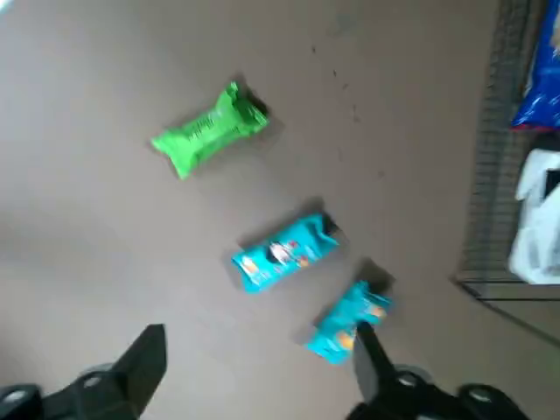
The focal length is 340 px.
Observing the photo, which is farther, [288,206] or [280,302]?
[280,302]

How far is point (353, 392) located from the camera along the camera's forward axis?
0.500m

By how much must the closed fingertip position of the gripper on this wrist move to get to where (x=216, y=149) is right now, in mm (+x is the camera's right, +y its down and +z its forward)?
(-69, -130, 252)

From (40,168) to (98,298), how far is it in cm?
18.6

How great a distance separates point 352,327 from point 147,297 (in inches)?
10.97

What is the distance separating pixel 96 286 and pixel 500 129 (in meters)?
0.564

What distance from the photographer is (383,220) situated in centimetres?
44.4

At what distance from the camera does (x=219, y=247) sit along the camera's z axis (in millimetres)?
451

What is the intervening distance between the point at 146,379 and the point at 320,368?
42.2cm

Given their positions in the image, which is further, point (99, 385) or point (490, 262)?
point (490, 262)

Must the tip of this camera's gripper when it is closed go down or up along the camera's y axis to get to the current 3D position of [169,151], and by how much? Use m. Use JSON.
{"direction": "up", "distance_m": 0.124}

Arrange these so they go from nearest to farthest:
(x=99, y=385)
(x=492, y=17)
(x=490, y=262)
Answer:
(x=99, y=385) < (x=492, y=17) < (x=490, y=262)

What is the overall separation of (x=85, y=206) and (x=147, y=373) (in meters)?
0.380

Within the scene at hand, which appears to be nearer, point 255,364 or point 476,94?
point 476,94

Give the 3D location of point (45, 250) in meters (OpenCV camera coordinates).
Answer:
(-0.313, 0.052, 0.447)

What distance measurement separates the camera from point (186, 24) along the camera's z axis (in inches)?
15.37

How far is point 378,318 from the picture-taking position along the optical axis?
436mm

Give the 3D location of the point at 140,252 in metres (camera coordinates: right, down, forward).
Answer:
(-0.187, 0.054, 0.449)

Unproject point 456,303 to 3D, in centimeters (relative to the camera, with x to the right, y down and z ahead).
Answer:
(24.4, 12.8, 46.9)

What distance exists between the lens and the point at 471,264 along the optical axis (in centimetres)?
45.6

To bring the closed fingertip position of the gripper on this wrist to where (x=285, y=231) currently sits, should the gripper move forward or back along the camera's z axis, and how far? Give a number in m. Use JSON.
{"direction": "forward", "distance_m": 0.268}

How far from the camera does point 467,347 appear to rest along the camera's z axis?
1.587 feet

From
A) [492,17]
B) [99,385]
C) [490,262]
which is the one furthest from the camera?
[490,262]

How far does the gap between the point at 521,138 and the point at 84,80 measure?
539 millimetres

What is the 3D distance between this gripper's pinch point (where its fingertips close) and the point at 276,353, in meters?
0.361

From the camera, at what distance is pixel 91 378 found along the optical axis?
0.098m

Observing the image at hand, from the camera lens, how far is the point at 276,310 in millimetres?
471
